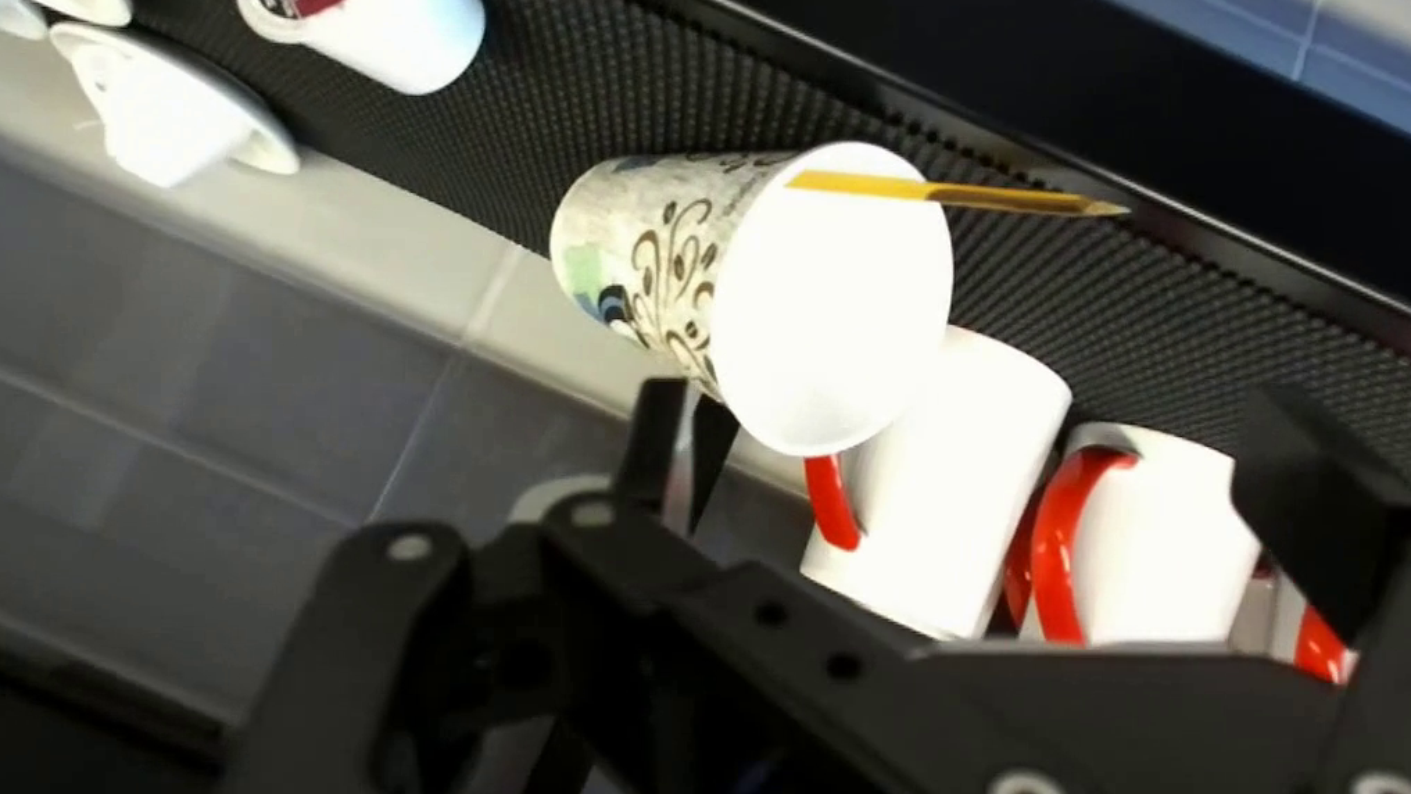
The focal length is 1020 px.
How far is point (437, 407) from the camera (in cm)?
54.2
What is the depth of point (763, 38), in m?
0.264
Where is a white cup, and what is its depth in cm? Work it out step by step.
Position in the image: (942, 476)
Edges: (884, 617), (996, 342)
Apparent span = sqrt((996 - 884)**2 + (617 - 342)**2) = 297 px
Actual span ~ 12.3 cm
Depth = focal length * actual span / apparent span = 1020 * 12.3 / 297 = 42.2 cm
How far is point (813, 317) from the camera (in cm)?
31.5
